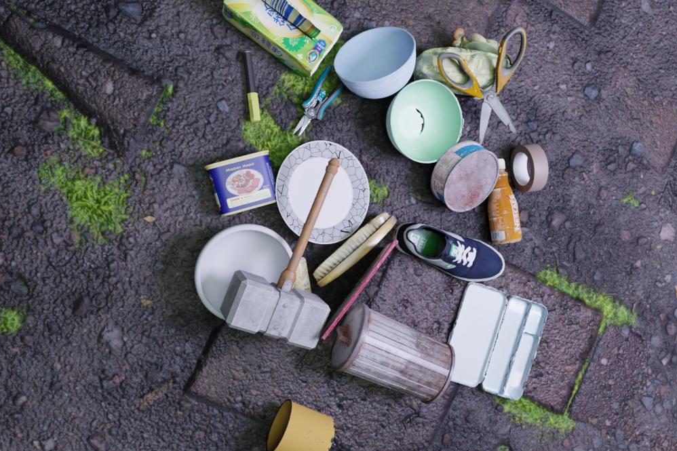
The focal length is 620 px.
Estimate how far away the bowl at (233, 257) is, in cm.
110.2
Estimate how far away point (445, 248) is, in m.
1.160
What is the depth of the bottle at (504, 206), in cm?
123.2
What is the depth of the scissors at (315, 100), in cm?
115.3
